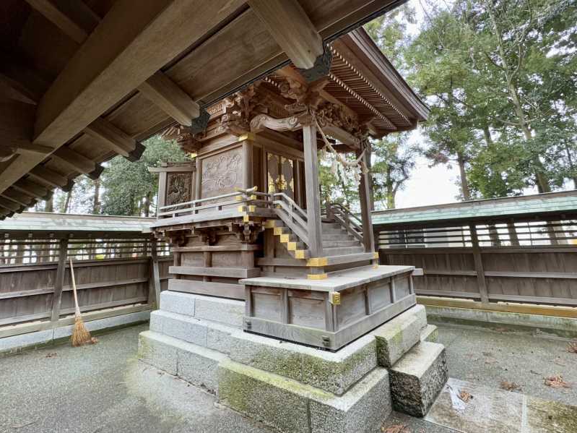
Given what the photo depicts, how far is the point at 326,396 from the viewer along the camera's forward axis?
2.86m

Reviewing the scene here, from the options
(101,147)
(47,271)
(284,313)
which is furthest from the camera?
(47,271)

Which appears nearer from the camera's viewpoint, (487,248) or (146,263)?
(487,248)

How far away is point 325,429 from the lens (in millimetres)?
2761

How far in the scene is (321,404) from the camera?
279 cm

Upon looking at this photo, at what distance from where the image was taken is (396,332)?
3.78m

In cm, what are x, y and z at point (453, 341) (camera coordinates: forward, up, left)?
(574, -281, -371)

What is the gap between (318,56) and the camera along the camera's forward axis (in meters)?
1.03

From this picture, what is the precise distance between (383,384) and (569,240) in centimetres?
620

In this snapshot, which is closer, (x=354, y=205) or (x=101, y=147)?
(x=101, y=147)

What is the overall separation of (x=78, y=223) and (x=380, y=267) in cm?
773

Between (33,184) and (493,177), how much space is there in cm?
1516

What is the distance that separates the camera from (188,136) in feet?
19.9

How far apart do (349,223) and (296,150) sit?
2.34 meters

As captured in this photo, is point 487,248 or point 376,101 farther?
point 487,248

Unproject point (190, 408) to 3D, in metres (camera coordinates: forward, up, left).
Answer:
(3.63, -2.74, 1.40)

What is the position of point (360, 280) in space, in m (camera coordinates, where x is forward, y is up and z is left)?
(3.60, -0.90, -1.02)

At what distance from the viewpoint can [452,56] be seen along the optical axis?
37.5 ft

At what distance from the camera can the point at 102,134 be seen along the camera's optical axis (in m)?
1.46

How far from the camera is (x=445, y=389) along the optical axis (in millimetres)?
3839

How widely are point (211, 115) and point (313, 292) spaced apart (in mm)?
4396

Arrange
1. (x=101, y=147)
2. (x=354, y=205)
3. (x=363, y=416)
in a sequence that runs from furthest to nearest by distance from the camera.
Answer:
1. (x=354, y=205)
2. (x=363, y=416)
3. (x=101, y=147)

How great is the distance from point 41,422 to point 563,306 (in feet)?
32.7
